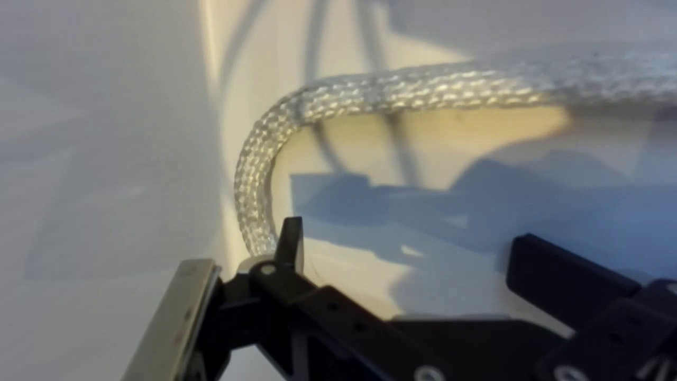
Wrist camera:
Between pixel (121, 116) and pixel (497, 247), the nearer to the camera turns out to be pixel (497, 247).
From the viewpoint of this photo, pixel (618, 207) is 13.3cm away.
Between pixel (650, 59) and pixel (558, 175), the one more in the foreground is pixel (650, 59).
The range from the camera to pixel (541, 142) is 13.4cm.
The distance from the camera to pixel (647, 217) is 13.1cm.
